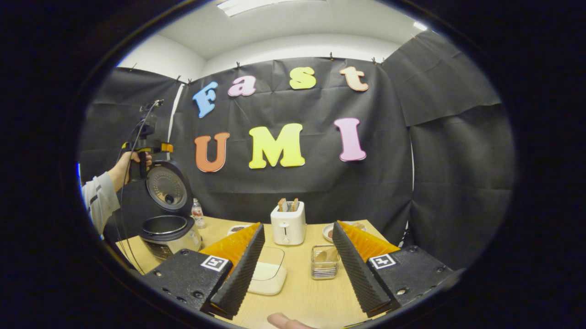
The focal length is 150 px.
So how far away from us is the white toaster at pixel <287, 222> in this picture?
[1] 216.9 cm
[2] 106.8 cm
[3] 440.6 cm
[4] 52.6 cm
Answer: 4
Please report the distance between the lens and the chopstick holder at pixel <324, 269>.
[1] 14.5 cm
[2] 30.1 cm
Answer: 2
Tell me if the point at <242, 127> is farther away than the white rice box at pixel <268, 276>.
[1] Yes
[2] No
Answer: 1
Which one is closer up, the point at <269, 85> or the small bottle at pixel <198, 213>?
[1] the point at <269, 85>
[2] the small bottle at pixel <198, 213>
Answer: 2
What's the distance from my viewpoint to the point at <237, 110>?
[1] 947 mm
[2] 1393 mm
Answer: 1
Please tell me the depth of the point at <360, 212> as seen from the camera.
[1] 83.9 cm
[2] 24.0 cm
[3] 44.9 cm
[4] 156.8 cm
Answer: 1
